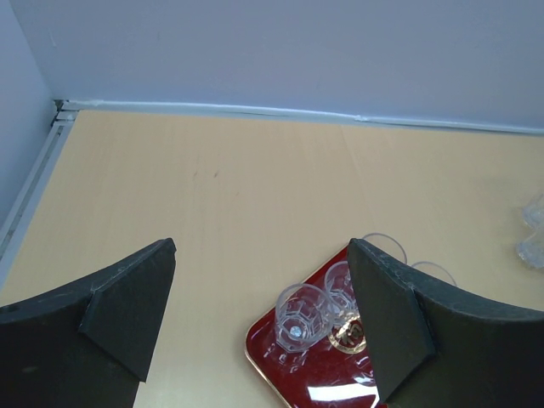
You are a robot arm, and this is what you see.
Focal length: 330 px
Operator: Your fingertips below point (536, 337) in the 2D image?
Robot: No.
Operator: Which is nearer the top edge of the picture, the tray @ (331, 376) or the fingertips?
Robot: The fingertips.
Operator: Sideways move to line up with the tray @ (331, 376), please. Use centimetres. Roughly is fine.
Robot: 7 cm to the right.
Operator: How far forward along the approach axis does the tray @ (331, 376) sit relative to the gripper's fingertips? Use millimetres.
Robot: 7 mm.
